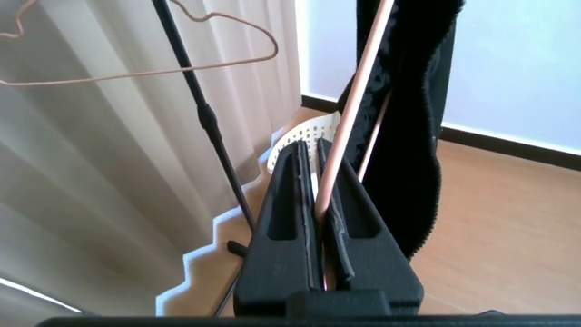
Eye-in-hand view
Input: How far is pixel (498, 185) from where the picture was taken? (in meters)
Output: around 1.275 meters
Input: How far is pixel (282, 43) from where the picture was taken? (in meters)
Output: around 1.372 meters
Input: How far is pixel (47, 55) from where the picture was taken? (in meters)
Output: around 0.519 meters
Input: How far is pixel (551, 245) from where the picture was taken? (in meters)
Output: around 1.091 meters
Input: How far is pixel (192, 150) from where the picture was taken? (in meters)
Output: around 0.981 meters
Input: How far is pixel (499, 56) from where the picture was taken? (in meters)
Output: around 1.152 meters
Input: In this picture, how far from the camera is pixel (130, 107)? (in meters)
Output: around 0.707 meters
